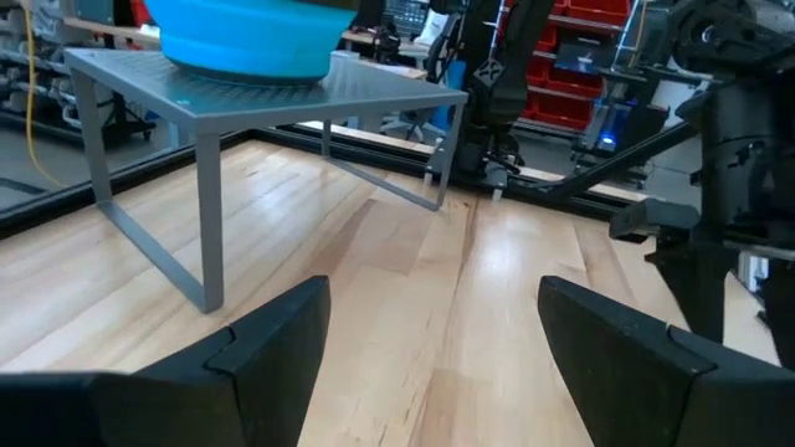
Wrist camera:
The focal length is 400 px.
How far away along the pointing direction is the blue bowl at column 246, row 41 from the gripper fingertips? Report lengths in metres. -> 0.224 m
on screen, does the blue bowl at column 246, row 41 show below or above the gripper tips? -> above
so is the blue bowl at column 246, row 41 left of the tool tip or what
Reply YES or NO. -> YES
